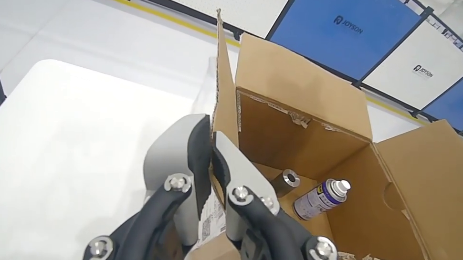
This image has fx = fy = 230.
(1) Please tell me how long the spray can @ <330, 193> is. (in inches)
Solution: 4.2 in
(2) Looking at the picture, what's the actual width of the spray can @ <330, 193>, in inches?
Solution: 1.7 in
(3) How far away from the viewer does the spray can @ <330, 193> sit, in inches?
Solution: 14.6 in
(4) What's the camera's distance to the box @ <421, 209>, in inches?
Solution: 13.1 in
